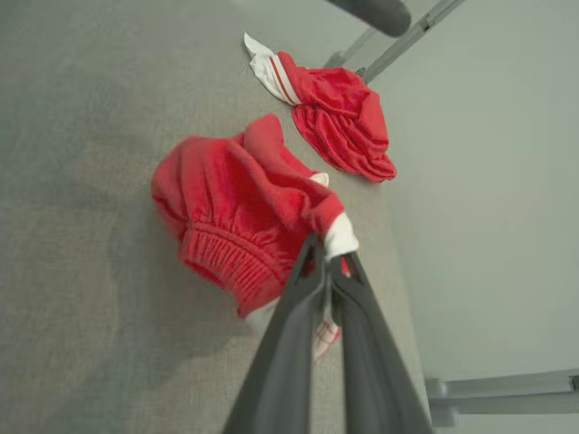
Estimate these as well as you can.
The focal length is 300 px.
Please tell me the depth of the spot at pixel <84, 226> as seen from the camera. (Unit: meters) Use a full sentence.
Looking through the camera, the spot at pixel <84, 226> is about 0.198 m away.
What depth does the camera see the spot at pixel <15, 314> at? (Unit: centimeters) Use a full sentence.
The camera is separated from the spot at pixel <15, 314> by 16.3 cm.
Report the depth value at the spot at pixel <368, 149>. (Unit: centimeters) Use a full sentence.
In this image, the depth of the spot at pixel <368, 149> is roughly 38.8 cm.
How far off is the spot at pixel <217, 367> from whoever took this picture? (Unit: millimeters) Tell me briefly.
The spot at pixel <217, 367> sits 202 mm from the camera.
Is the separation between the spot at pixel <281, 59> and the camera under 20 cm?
no
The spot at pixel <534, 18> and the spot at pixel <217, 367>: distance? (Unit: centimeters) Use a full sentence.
The vector from the spot at pixel <534, 18> to the spot at pixel <217, 367> has a length of 91.1 cm.
